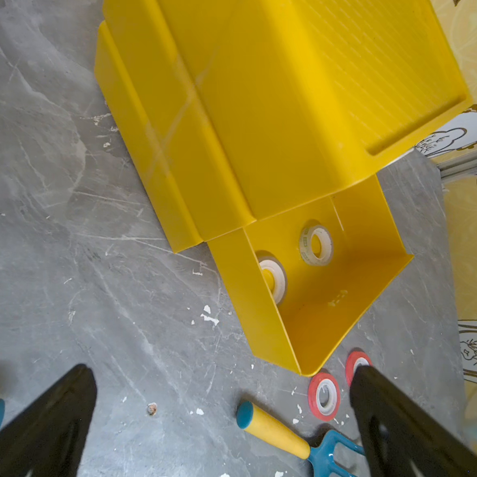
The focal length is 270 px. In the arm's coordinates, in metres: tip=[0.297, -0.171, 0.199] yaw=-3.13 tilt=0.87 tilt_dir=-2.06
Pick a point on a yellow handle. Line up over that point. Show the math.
Yellow handle: pixel (256, 422)
Where the gripper would land: (118, 332)
Offset right in the picture ≈ 0.141 m
Offset up in the picture ≈ -0.089 m
Picture right, in the arm's axes = (cos(yaw), sin(yaw)) = (cos(-3.13), sin(-3.13)) = (-1.000, -0.012)
Picture up, in the arm's axes = (-sin(yaw), cos(yaw)) = (0.012, -1.000)
Move = offset right × picture right + offset up × picture up = 0.141 × (-1.000, -0.012) + (-0.089) × (0.012, -1.000) = (-0.142, 0.087) m
Goal = tip + move = (0.297, -0.171) + (-0.142, 0.087) = (0.155, -0.084) m
Length of the move = √((-0.142)² + 0.087²) = 0.167 m
Lined up before moving (within 0.02 m)? 0.167 ≥ 0.02, so no
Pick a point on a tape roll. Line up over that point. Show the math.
Tape roll: pixel (324, 381)
Where the gripper would land: (118, 332)
Offset right in the picture ≈ 0.268 m
Offset up in the picture ≈ -0.071 m
Picture right, in the arm's axes = (cos(yaw), sin(yaw)) = (cos(-3.13), sin(-3.13)) = (-1.000, -0.012)
Picture up, in the arm's axes = (-sin(yaw), cos(yaw)) = (0.012, -1.000)
Move = offset right × picture right + offset up × picture up = 0.268 × (-1.000, -0.012) + (-0.071) × (0.012, -1.000) = (-0.269, 0.068) m
Goal = tip + move = (0.297, -0.171) + (-0.269, 0.068) = (0.028, -0.103) m
Length of the move = √((-0.269)² + 0.068²) = 0.277 m
Lined up before moving (within 0.02 m)? 0.277 ≥ 0.02, so no
